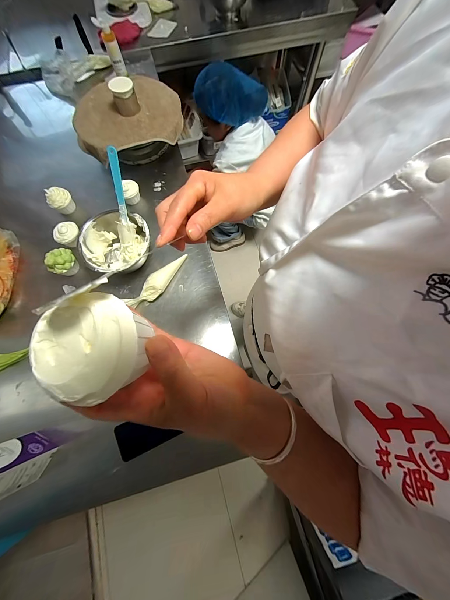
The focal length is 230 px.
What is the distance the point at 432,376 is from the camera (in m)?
0.140

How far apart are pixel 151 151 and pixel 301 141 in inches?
24.73

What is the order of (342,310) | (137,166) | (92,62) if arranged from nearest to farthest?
(342,310) < (137,166) < (92,62)

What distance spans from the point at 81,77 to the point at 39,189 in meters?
0.700

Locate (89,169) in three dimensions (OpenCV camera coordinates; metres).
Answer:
(-0.817, -0.788, 1.368)

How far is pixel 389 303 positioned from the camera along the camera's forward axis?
16.1cm

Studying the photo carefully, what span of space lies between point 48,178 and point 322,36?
1582 millimetres

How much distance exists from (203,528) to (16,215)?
74.69 inches

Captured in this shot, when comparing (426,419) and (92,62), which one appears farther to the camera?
(92,62)

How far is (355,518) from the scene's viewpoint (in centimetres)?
21.7

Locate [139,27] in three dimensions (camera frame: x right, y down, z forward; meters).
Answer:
(-0.372, -1.180, 0.982)

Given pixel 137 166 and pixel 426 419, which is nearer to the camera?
pixel 426 419

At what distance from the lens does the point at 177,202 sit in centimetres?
22.5

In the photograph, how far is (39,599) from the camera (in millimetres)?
882

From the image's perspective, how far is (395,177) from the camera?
0.482 ft

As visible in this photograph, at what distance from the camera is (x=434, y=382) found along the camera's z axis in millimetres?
138

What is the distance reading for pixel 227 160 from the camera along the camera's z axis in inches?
36.83

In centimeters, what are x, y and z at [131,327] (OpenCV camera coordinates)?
(-5.5, 1.6, 13.3)

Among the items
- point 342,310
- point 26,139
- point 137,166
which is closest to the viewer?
point 342,310

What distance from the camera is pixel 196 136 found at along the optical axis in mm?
1438

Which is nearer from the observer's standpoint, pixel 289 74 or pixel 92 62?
pixel 92 62

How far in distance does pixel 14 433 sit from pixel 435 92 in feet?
6.422

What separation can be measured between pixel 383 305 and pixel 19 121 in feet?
5.187
